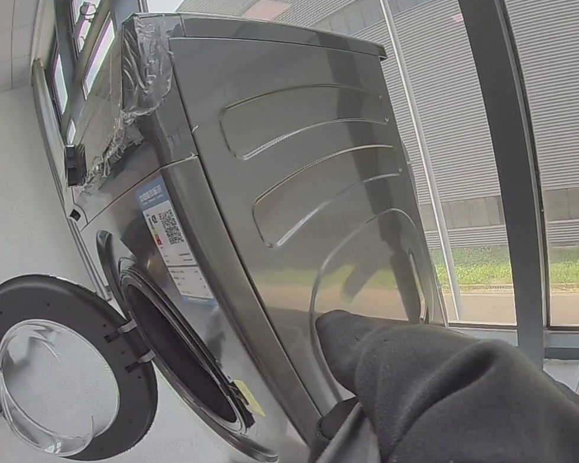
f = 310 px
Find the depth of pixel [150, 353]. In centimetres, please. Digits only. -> 66.0
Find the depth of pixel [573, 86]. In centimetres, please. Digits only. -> 40.1
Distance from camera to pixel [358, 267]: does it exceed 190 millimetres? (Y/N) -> Y
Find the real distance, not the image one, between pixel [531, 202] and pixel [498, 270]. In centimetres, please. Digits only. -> 28.1
